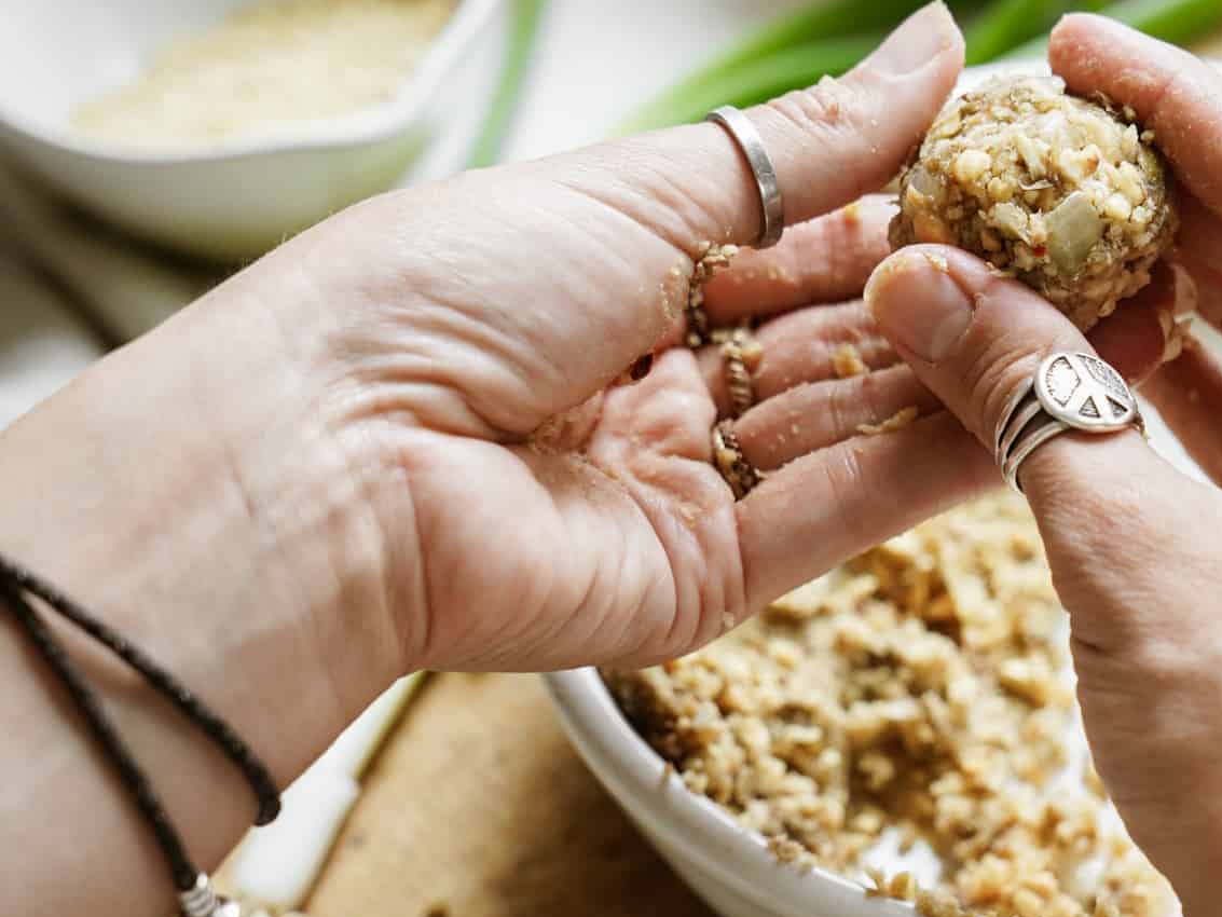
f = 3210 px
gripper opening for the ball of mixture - 4 cm.
